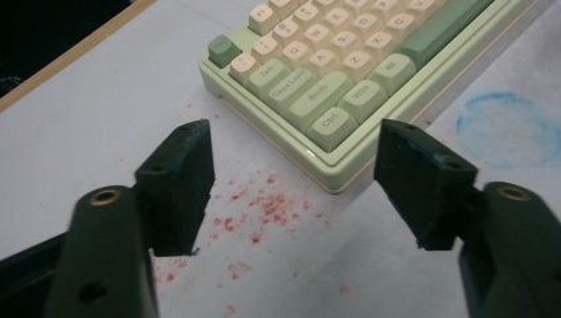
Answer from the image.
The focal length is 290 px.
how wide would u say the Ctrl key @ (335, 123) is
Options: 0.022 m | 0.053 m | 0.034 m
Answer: 0.022 m
